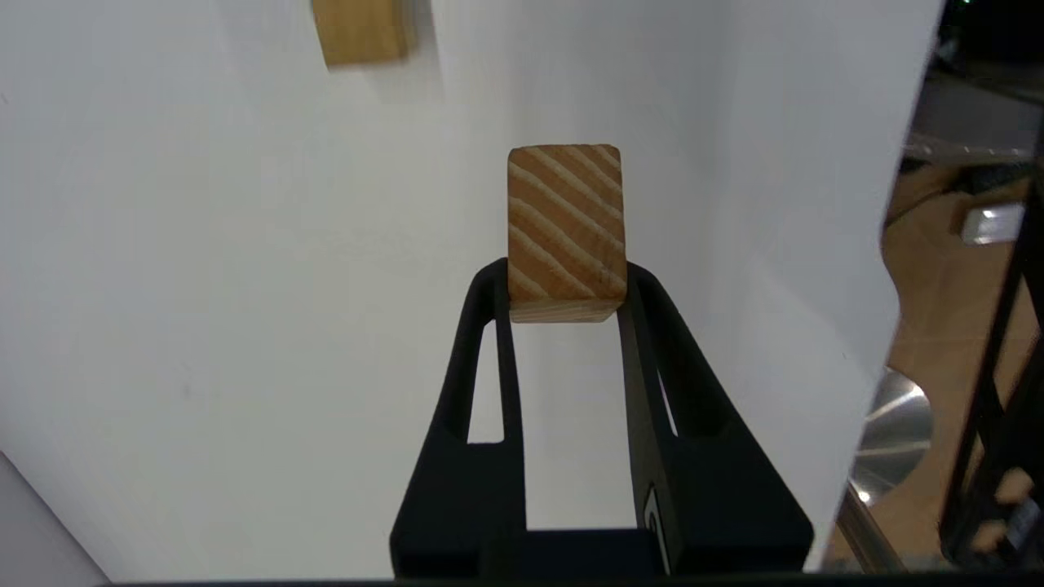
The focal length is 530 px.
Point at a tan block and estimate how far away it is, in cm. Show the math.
Position in the image: (359, 28)
Edge pixels: (318, 33), (412, 33)
Size in pixels = 412 − 318 = 94 px
True size ≈ 3.4 cm
Depth = focal length × true size ÷ size in pixels = 530 × 3.4 ÷ 94 = 19.2 cm
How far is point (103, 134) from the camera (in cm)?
25.4
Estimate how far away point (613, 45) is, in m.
0.229
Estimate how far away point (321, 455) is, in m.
0.365
